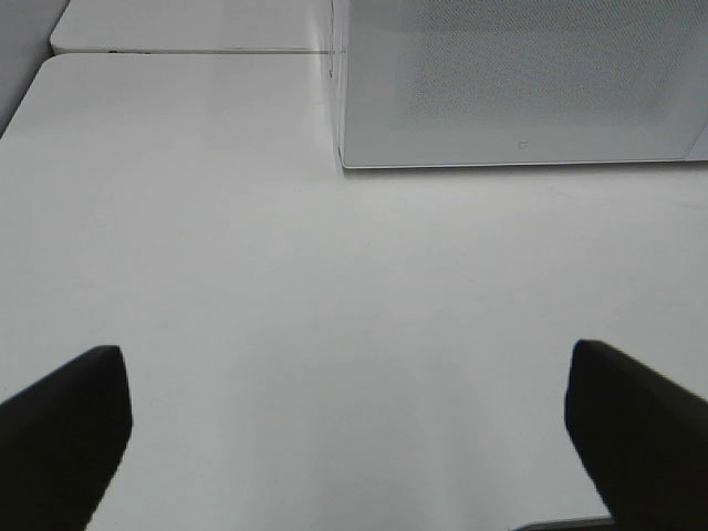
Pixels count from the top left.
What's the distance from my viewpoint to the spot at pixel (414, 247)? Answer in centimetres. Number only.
47.2
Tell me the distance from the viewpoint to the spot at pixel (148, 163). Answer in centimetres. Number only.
54.3
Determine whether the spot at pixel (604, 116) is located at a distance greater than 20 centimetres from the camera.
yep
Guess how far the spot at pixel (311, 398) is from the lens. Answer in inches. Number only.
15.0
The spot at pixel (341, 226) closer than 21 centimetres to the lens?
nope
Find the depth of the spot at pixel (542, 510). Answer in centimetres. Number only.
33.5
